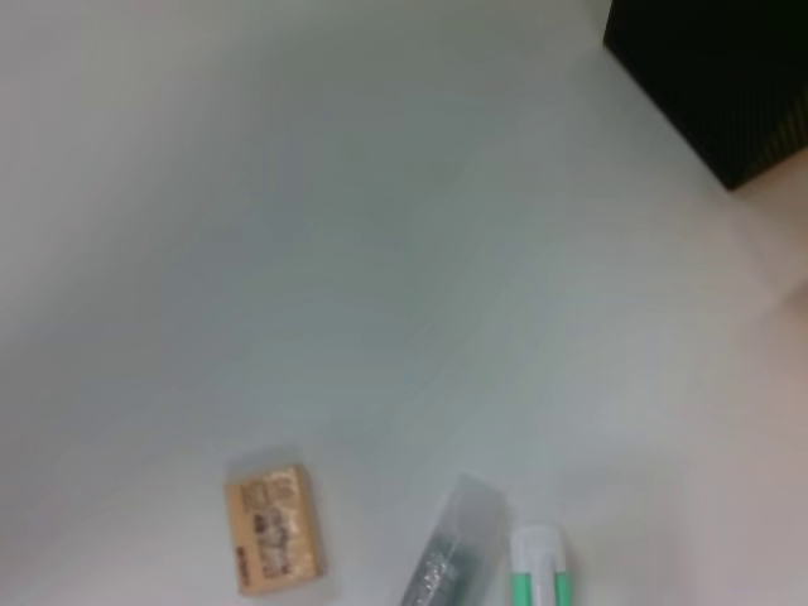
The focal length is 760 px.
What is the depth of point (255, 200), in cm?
25.4
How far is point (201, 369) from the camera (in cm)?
23.8
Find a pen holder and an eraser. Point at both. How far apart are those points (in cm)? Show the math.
Pen holder: at (721, 76), depth ≈ 21.9 cm
Eraser: at (273, 529), depth ≈ 21.4 cm
Difference across the image ≈ 18.0 cm
Depth difference = 21.9 - 21.4 = 0.5 cm
Total distance = √(difference across the image² + depth difference²) = √(18.0² + 0.5²) = 18.0 cm
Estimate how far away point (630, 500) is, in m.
0.22
